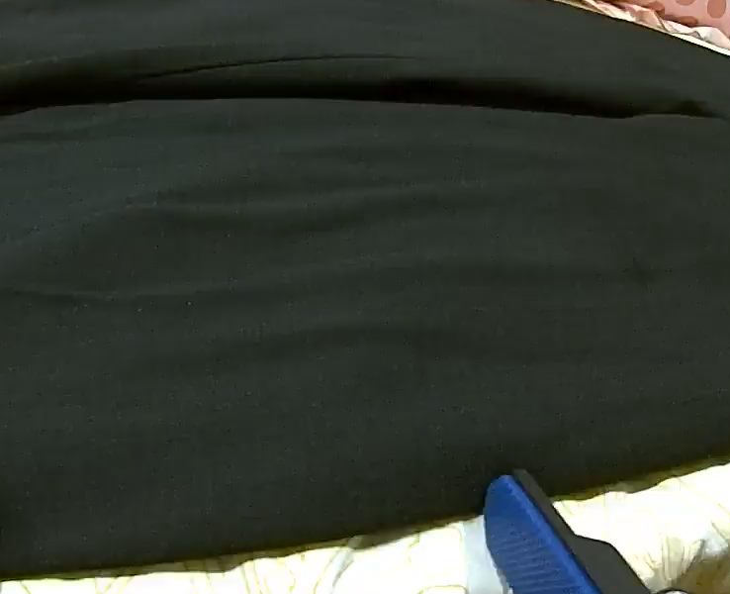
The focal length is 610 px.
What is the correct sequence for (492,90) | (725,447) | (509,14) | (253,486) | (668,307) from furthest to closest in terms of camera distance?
(509,14) > (492,90) > (668,307) > (725,447) > (253,486)

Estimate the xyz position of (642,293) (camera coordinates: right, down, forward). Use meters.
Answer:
(0.085, -0.001, 0.171)

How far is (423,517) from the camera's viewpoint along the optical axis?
0.378 ft

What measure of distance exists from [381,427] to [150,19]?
0.27m

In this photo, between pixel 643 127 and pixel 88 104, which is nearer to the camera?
pixel 88 104

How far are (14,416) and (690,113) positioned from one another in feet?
1.11

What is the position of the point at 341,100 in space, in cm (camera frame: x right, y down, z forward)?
(-0.7, -7.9, 23.8)

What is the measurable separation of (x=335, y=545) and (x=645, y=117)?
0.842 feet

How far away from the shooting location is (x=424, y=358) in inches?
5.52

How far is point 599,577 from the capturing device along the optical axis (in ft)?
0.26

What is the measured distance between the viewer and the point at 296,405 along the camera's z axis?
0.13m

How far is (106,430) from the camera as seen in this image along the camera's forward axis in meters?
0.12

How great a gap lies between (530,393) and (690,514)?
0.169 feet

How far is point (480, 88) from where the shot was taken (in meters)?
0.26

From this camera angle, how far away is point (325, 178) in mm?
193

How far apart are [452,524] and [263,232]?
9.4 cm

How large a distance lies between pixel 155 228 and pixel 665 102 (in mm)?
270

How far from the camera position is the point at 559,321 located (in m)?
0.16

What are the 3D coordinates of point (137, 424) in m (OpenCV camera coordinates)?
(-0.046, 0.026, 0.117)

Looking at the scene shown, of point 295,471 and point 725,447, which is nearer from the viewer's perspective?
point 295,471

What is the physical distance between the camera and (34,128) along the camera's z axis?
204 millimetres

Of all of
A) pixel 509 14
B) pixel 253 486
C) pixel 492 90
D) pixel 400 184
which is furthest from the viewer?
pixel 509 14

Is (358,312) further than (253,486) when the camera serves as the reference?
Yes
